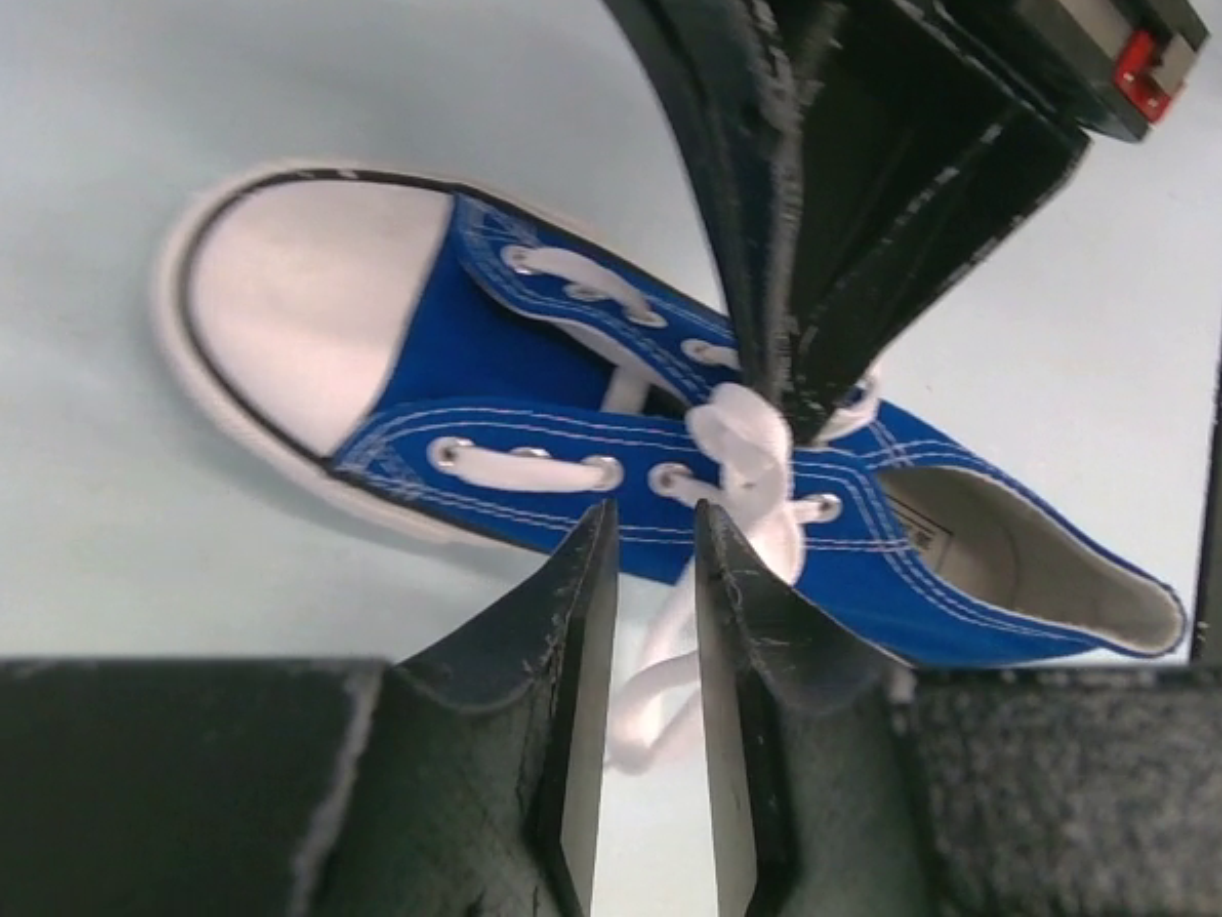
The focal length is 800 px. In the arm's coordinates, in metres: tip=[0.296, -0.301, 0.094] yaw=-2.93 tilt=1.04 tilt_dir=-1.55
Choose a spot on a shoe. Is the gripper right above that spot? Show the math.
Shoe: at (413, 341)
Where the gripper would land: (567, 528)
Error right in the image ≈ -0.044 m
Error up in the image ≈ 0.041 m
Image right, in the arm's axes = (cos(yaw), sin(yaw)) = (cos(-2.93), sin(-2.93)) = (-0.978, -0.210)
Image up, in the arm's axes = (-sin(yaw), cos(yaw)) = (0.210, -0.978)
Move = error right · image right + error up · image up = -0.044 · (-0.978, -0.210) + 0.041 · (0.210, -0.978) = (0.052, -0.031) m
New position = tip + move = (0.296, -0.301) + (0.052, -0.031) = (0.348, -0.332) m
Length of the move = √(0.052² + (-0.031)²) = 0.061 m
Lined up (within 0.02 m)? 0.061 ≥ 0.02, so no
